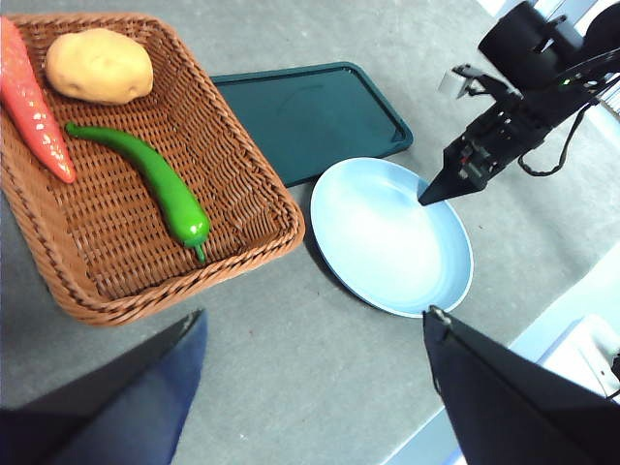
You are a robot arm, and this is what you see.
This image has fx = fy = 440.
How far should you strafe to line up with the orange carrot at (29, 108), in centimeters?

Left 22.8 centimeters

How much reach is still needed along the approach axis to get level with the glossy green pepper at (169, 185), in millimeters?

249 millimeters

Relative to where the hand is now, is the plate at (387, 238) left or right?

Right

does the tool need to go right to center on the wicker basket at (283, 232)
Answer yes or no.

No

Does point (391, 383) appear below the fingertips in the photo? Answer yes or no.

Yes

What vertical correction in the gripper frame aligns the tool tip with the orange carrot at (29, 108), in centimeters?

Up 4.2 centimeters

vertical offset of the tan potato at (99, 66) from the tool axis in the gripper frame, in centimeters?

Up 7.3 centimeters

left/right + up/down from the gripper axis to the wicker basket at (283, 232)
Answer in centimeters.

Left 2.9 centimeters, then down 5.9 centimeters

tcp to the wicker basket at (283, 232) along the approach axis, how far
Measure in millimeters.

236 millimeters

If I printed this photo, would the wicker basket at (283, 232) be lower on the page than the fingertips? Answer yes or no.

No

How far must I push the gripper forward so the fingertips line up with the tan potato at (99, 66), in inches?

11.9 inches

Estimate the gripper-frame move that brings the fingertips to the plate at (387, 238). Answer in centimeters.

Right 8.0 centimeters, then down 10.8 centimeters, then forward 34.7 centimeters

